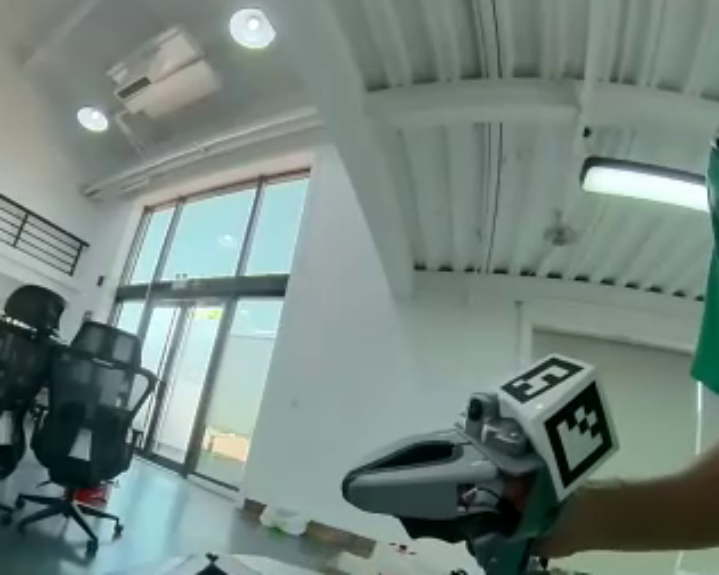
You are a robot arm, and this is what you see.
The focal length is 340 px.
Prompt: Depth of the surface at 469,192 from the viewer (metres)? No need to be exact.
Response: 2.5

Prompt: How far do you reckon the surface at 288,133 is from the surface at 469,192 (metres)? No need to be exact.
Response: 3.2

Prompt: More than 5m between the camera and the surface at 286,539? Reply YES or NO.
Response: NO

